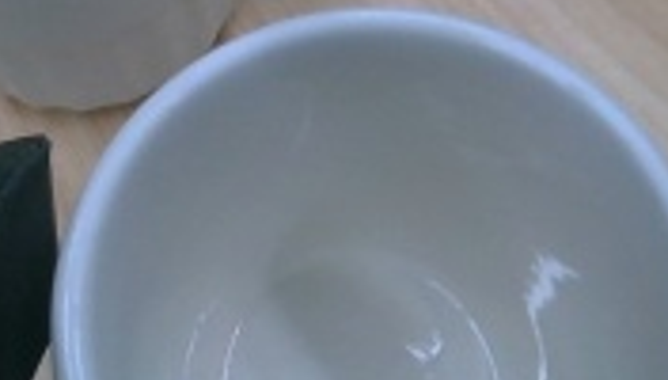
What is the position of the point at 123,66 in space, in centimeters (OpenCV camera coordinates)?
(-3.8, -2.2, 14.5)

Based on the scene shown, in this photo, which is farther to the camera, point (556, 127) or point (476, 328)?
point (476, 328)

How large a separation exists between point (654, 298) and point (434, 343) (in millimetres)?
63

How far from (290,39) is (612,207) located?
4.2 cm

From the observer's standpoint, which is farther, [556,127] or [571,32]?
[571,32]

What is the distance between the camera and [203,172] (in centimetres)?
10.2

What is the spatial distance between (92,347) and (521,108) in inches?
2.16

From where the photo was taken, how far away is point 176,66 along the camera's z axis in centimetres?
15.7

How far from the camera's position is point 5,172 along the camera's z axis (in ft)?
0.269

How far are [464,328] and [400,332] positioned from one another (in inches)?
0.46

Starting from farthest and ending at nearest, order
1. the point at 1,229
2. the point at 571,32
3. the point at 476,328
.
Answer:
the point at 571,32, the point at 476,328, the point at 1,229

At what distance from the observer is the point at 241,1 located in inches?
6.81

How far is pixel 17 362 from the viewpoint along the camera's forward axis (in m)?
0.082

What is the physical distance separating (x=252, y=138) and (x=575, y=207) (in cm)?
4.1

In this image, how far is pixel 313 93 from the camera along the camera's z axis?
4.02 inches

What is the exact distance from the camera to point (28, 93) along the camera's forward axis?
0.495 ft

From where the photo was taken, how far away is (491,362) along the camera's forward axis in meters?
0.134

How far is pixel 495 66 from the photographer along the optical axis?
0.095 metres

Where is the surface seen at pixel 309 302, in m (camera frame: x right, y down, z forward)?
(-0.005, 0.019, 0.145)

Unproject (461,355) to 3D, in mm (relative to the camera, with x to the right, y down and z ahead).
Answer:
(21, 27, 139)

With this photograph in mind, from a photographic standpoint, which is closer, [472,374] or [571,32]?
[472,374]

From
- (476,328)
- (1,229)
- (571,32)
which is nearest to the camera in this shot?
(1,229)

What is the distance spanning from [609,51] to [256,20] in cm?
7.3
